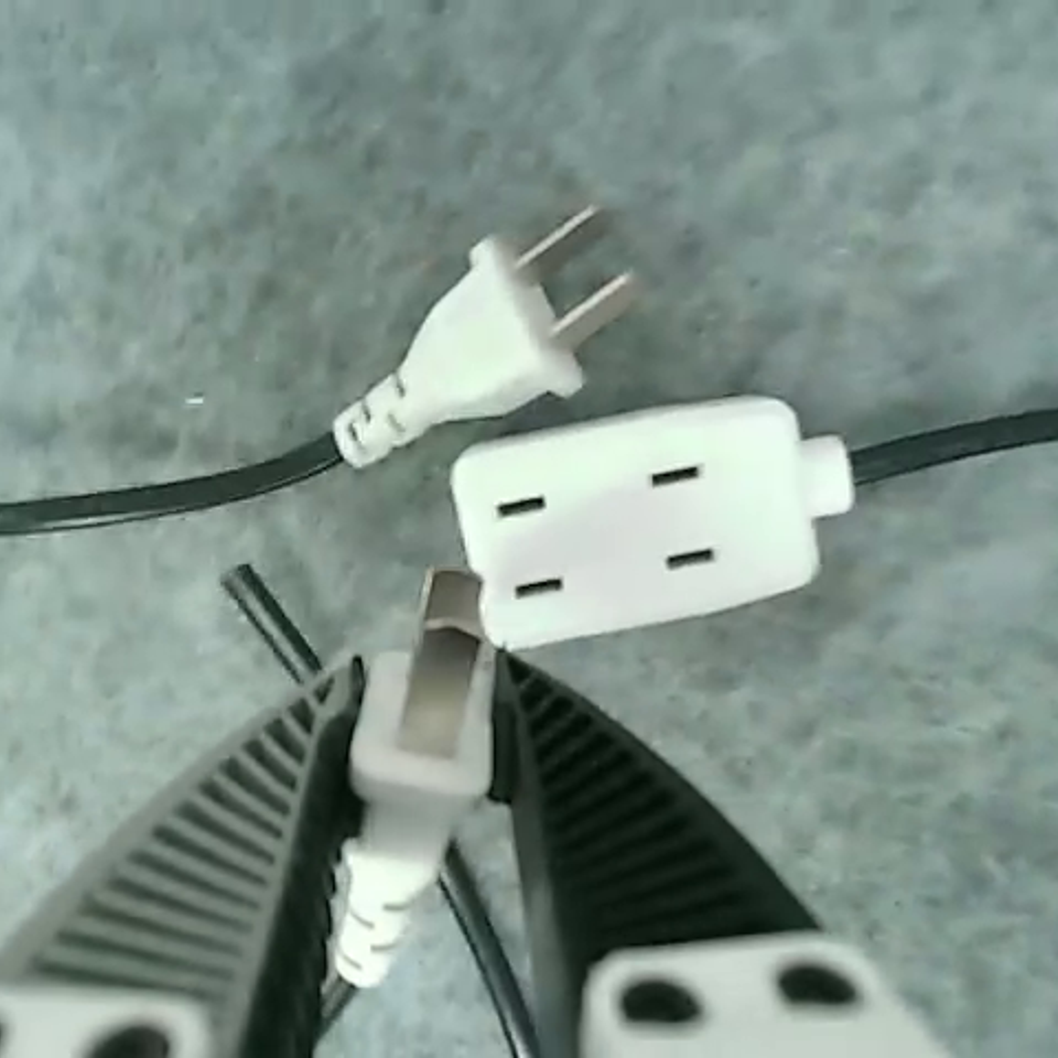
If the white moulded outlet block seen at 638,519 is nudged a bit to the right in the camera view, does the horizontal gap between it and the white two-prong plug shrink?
no
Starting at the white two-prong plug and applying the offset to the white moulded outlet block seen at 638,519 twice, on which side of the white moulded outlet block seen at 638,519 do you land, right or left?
right
